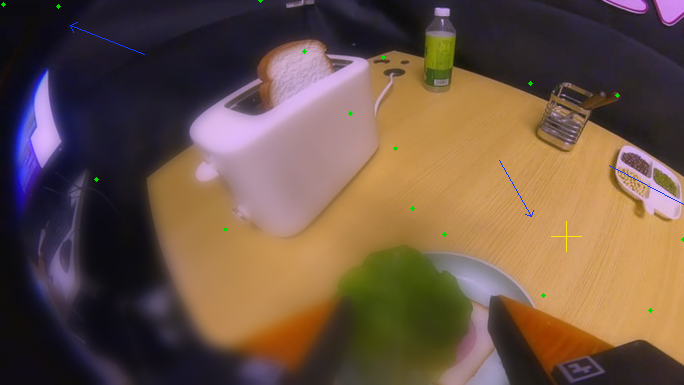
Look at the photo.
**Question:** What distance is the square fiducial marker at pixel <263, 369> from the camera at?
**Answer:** 2.9 inches

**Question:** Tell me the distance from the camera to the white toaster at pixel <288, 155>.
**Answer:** 10.6 inches

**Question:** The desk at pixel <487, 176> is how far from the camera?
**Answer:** 13.5 inches

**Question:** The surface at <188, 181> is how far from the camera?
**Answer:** 18.8 inches

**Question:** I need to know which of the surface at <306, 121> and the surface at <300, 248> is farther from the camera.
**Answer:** the surface at <300, 248>

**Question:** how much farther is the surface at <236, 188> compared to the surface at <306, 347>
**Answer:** 6.8 inches

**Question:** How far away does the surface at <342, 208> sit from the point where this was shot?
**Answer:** 14.0 inches

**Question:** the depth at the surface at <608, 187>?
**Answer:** 10.9 inches

